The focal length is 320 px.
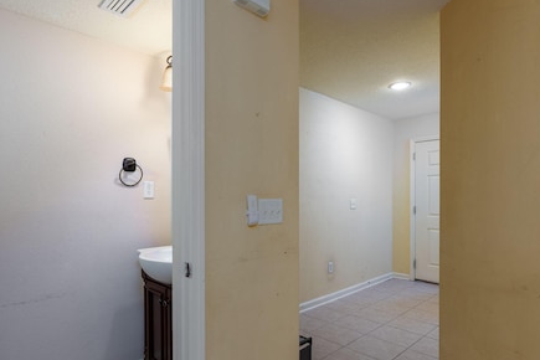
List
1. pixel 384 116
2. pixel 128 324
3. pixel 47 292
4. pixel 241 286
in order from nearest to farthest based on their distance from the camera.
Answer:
pixel 241 286, pixel 47 292, pixel 128 324, pixel 384 116

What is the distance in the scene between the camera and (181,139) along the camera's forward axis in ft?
3.94

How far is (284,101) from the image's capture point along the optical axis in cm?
157

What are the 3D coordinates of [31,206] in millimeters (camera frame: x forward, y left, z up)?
(1678, 1380, -155)

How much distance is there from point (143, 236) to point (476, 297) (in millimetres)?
2024

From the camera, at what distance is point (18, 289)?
1.59 metres

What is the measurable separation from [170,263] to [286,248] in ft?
1.95

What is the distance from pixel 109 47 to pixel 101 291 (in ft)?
5.27

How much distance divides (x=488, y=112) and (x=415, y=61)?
135 centimetres

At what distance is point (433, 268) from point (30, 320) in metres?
4.56

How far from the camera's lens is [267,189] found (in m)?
1.45

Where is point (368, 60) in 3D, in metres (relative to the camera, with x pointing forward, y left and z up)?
(2.82, -0.80, 1.00)

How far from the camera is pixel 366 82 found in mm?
3336

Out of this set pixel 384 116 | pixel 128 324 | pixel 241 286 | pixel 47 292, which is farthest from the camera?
pixel 384 116

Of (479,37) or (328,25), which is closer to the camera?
(479,37)

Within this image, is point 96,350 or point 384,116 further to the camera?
point 384,116

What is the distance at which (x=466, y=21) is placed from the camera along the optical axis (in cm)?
190

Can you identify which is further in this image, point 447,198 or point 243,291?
point 447,198

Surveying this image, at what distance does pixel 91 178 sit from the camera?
6.31 ft

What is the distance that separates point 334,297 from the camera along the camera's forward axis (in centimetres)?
368

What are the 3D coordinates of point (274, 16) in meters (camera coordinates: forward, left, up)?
(1.53, -0.01, 0.76)

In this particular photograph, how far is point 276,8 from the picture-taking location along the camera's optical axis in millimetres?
1546

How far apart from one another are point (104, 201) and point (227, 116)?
1.21 m
